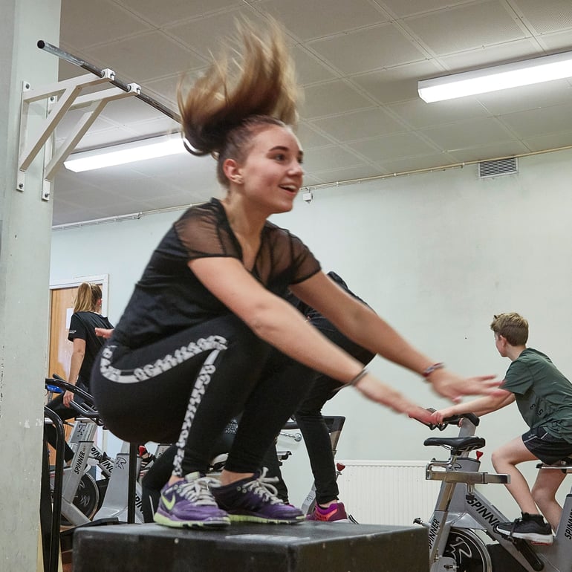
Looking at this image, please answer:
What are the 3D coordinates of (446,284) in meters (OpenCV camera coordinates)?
(1.38, -0.01, 6.49)

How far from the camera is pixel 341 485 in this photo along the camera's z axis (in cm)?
648

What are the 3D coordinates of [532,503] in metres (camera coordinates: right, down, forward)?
(1.40, 1.24, 4.29)

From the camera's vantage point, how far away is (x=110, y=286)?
8180 mm

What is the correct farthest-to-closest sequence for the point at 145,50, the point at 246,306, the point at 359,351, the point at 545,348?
the point at 545,348 → the point at 145,50 → the point at 359,351 → the point at 246,306

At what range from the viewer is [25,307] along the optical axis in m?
3.04

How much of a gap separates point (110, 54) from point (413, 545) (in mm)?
3977

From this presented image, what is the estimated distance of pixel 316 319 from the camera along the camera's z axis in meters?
2.63

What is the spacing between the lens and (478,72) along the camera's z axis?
493 cm

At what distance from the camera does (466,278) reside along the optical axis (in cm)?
642

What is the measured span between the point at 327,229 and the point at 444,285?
130 centimetres

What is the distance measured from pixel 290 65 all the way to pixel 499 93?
388 cm

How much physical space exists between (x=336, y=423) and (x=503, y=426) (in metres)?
2.14

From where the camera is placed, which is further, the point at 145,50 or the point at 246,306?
the point at 145,50

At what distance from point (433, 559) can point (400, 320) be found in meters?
2.76

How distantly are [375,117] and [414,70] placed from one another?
2.36ft

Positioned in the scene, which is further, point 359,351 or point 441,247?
point 441,247

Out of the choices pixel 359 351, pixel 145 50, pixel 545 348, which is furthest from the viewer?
pixel 545 348

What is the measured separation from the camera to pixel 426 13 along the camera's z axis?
14.0 feet

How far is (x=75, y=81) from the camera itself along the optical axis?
9.86ft

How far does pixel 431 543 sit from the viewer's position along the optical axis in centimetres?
418

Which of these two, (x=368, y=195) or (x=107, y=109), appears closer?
(x=107, y=109)

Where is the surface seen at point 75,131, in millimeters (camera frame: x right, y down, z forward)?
(-883, -646, 3156)
